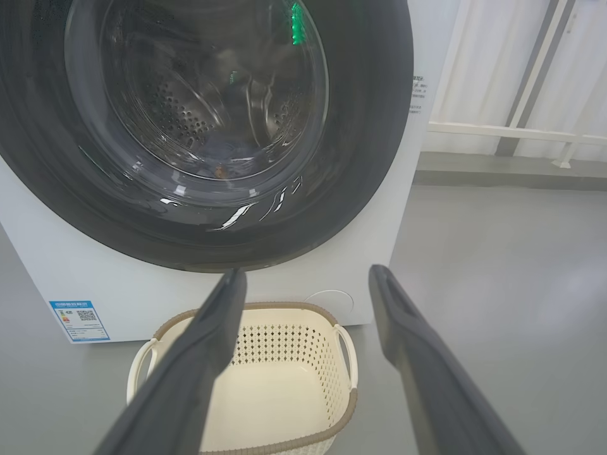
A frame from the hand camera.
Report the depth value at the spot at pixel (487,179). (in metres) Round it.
The depth is 1.28 m.
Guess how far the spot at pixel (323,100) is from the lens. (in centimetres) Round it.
It's 36 cm away.
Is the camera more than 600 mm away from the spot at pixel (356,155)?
no
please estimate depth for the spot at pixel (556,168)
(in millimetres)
Estimated at 1333 mm.
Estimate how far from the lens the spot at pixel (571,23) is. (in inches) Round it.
Around 42 in.
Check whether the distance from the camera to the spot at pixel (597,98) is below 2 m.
yes
